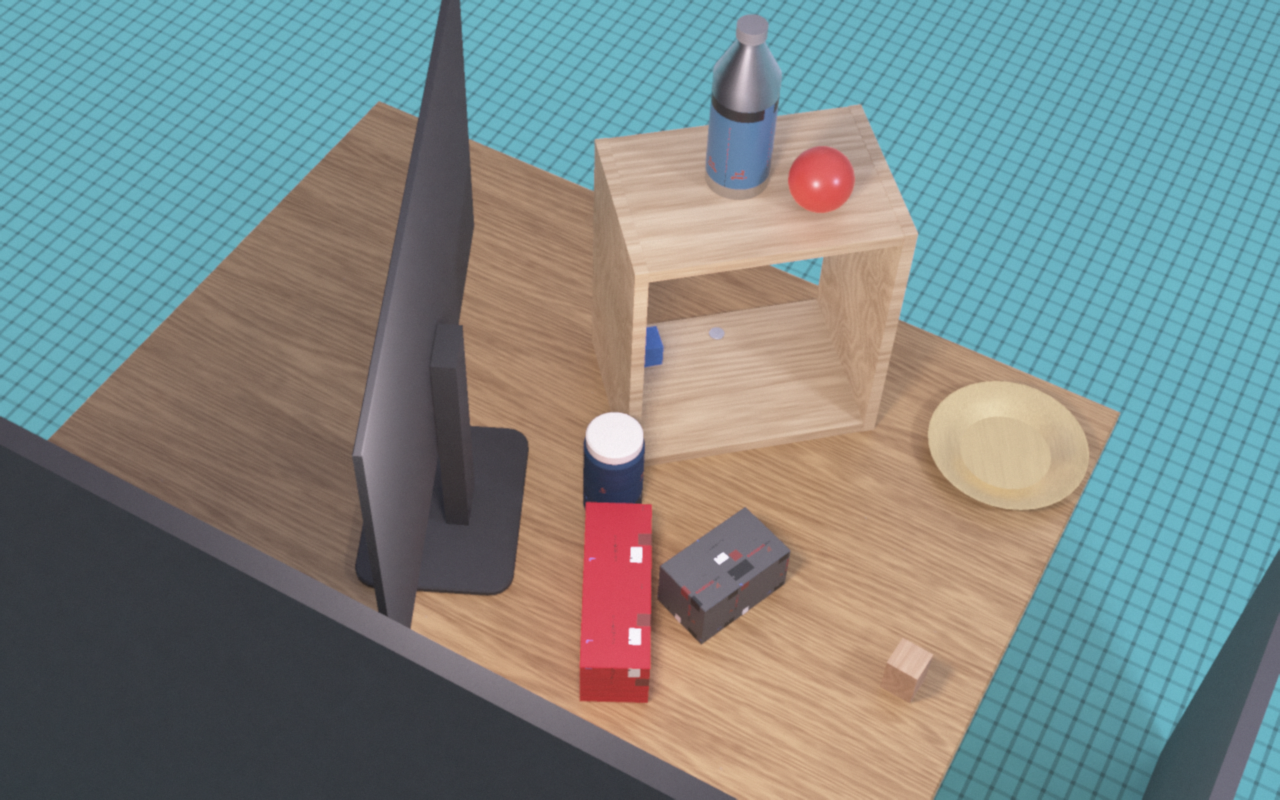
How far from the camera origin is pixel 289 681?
1.306m

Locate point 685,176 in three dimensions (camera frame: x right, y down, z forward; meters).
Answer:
(0.047, -0.230, 1.782)

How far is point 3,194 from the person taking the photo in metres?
3.098

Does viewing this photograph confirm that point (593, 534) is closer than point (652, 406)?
Yes

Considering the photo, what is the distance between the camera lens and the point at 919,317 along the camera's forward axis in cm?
298.4

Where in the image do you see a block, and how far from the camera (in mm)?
(906, 670), 1744 mm

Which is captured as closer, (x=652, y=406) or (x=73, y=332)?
(x=652, y=406)

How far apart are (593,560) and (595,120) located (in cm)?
163.2

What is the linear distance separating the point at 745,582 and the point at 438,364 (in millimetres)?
391

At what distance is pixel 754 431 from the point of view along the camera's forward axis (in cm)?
197.1

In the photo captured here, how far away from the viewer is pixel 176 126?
10.565 feet

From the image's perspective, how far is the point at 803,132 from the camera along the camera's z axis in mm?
1828

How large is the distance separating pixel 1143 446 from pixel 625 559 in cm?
133.4

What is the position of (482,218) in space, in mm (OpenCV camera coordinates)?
(-199, -229, 2184)

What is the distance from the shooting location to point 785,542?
6.217ft

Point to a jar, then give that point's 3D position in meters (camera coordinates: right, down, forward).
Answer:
[613,460], at (-0.028, 0.063, 1.803)

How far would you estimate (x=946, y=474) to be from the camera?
193.4 centimetres

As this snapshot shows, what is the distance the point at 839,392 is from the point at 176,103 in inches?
69.07

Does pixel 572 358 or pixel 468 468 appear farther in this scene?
pixel 572 358
